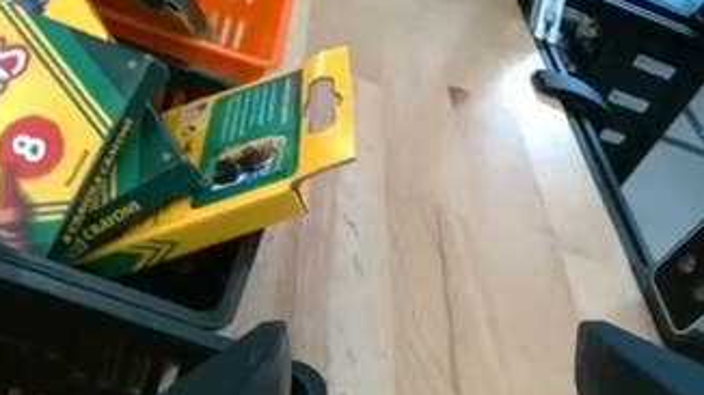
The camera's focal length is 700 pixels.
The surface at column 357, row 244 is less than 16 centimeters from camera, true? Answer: No.
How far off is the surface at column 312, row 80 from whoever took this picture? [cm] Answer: 22.8 centimeters.
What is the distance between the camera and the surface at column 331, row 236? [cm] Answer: 29.5 centimeters.
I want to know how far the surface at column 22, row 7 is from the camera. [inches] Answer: 8.2 inches.
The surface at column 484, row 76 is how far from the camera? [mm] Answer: 481 millimeters.
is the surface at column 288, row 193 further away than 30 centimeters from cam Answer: No.
